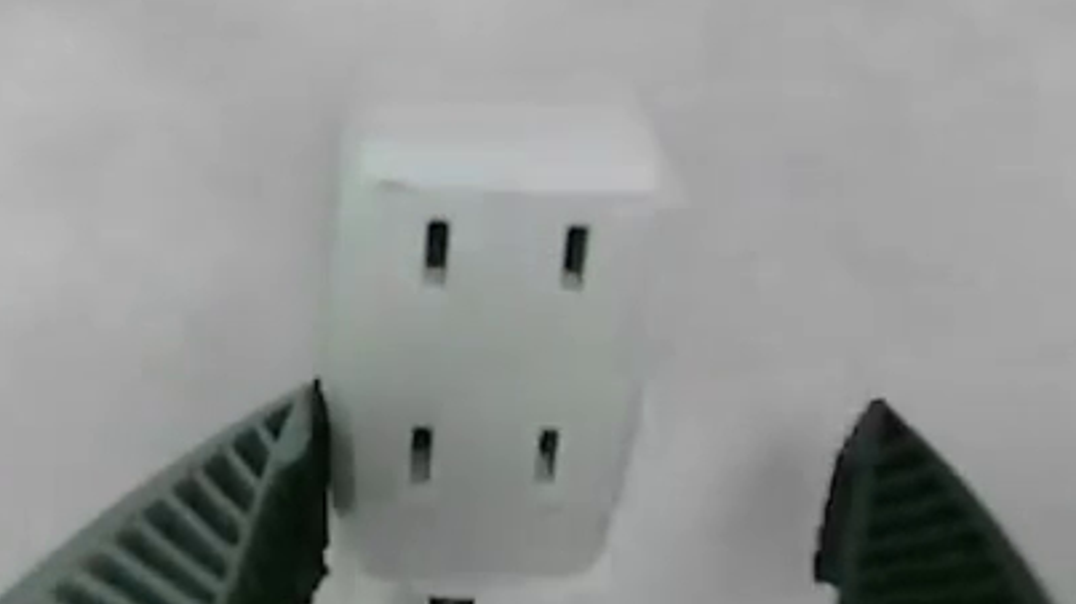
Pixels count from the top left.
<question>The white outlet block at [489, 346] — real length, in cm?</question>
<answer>5.1cm</answer>
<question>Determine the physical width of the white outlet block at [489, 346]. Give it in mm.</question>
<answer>31mm</answer>
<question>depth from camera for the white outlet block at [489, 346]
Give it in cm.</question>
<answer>11.3cm</answer>
